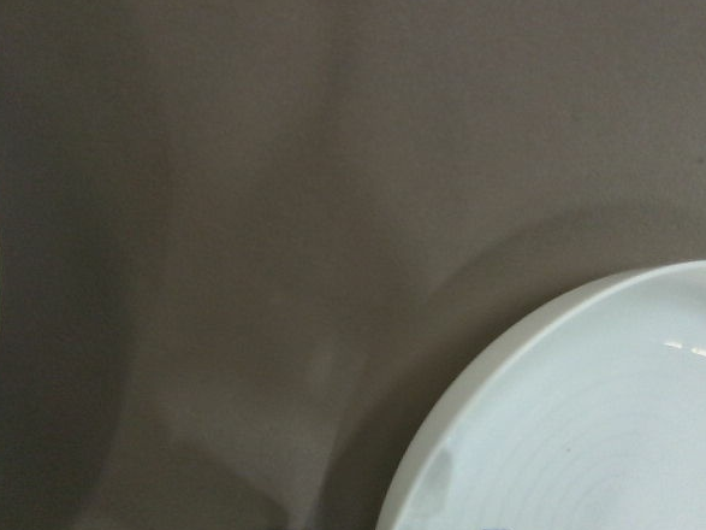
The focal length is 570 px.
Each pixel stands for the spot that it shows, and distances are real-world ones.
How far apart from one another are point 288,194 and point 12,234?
0.214ft

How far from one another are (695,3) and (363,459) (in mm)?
175

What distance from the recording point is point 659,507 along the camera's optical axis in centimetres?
19.9

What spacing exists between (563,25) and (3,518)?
0.660ft

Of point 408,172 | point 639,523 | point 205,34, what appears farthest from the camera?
point 639,523

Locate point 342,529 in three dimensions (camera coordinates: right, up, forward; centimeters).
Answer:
(-0.3, -8.1, 17.4)

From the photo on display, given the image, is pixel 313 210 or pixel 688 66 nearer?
pixel 313 210

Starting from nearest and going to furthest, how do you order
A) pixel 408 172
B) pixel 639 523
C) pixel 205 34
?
pixel 205 34 < pixel 408 172 < pixel 639 523

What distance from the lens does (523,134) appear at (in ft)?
0.55

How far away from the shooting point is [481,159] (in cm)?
16.4

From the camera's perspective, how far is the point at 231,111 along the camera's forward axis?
0.14 meters

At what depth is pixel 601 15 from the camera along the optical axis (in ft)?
0.55

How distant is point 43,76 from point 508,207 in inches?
4.96

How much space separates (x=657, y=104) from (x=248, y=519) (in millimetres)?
178

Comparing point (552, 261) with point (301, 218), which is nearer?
point (301, 218)

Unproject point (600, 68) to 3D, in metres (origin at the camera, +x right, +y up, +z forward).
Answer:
(0.074, 0.059, 0.170)

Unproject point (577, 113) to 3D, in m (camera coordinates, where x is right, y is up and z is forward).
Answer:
(0.068, 0.045, 0.171)

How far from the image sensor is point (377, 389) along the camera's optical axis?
16.8cm

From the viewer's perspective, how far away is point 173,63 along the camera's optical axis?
0.13 metres

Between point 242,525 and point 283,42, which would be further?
point 242,525

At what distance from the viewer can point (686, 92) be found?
18.1cm

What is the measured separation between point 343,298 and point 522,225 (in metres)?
0.06

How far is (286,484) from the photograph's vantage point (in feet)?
0.54
